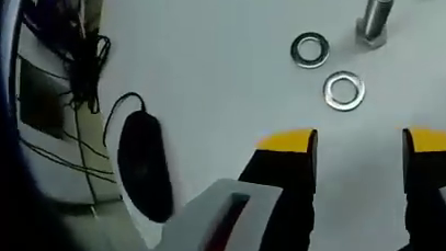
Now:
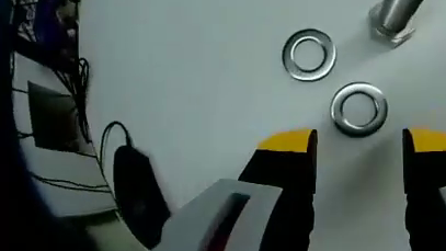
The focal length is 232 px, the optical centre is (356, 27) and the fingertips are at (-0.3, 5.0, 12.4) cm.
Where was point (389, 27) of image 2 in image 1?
[369, 34]
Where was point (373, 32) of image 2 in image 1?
[358, 38]
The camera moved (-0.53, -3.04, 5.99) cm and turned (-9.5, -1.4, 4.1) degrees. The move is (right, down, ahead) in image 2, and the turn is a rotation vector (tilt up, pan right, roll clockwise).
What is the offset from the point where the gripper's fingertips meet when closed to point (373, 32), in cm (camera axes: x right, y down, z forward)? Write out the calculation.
Same point in image 1: (358, 38)
Lens distortion: small
With the camera's turn undone = (358, 38) rotated by (9.5, 1.4, -4.1) degrees = (363, -1)
Parallax in y = -1 − 32 = -33 px
Pixels from centre = -1 − 27 = -28 px
Depth = (focal length × move down − pixels from centre × move ahead) ÷ parallax = (232 × (-3.04) − (-28) × 5.99) ÷ (-33) = (-705.28 − (-167.72)) ÷ (-33) = -537.56 ÷ (-33) = 16.3 cm
Right of the camera = (x − centre x) × depth ÷ focal length = (373 − 356) × 16.3 ÷ 232 = 1.2 cm
Down from the camera = (y − centre y) × depth ÷ focal length = (32 − 27) × 16.3 ÷ 232 = 0.4 cm
From the fingertips = (right, down, depth) − fingertips = (1.2, 0.4, 16.3) − (-0.3, 5.0, 12.4) = (1.5, -4.6, 3.9) cm
Between the fingers? no
